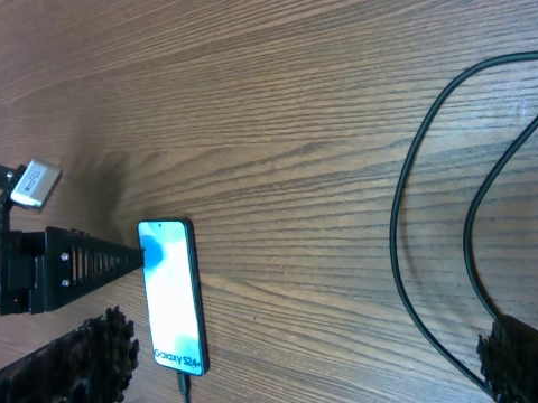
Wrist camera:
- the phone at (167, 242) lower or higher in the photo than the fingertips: Higher
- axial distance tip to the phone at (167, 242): 23.5 centimeters
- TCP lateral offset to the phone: Left 14.7 centimeters
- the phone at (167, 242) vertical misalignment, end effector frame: Down 11.5 centimeters
